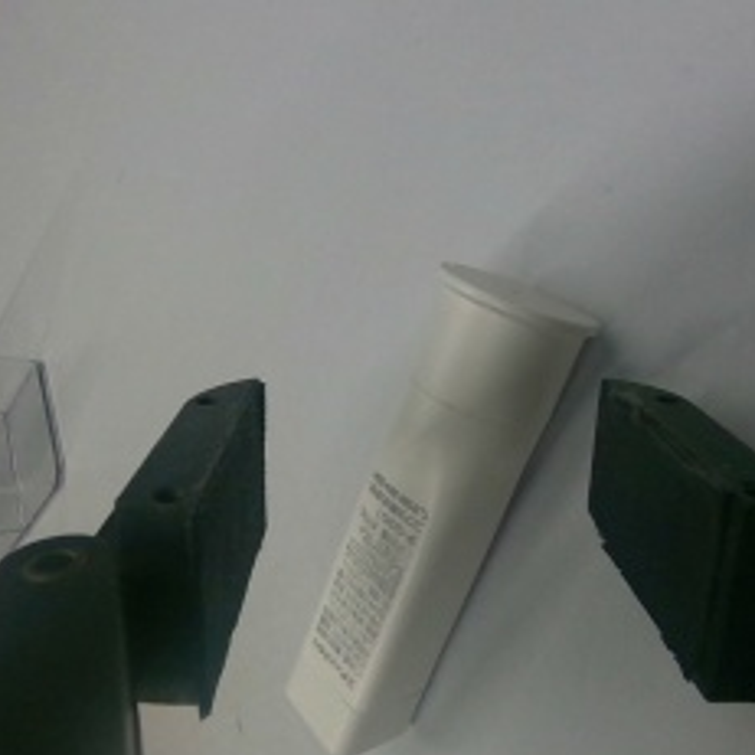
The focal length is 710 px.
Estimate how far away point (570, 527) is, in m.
0.13
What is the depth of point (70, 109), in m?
0.29
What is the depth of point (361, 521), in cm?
14.1
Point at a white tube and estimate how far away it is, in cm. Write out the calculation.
Location: (436, 498)
Endpoints: (361, 494), (492, 543)
Size in the image = √((492 − 361)² + (543 − 494)²) = 140 px
True size ≈ 2.7 cm
Distance from the camera = focal length × true size / size in the image = 710 × 2.7 / 140 = 13.7 cm
